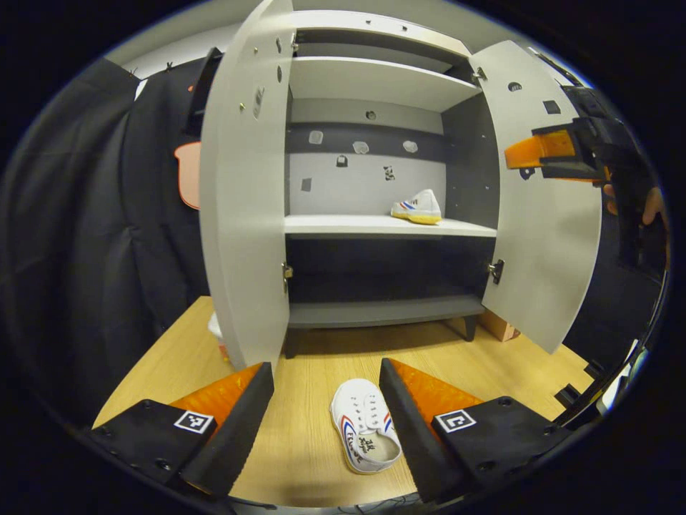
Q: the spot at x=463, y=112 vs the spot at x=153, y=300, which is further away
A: The spot at x=153, y=300
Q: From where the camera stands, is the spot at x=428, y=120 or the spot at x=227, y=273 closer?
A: The spot at x=227, y=273
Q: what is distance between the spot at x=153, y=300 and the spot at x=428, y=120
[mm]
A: 1209 millimetres
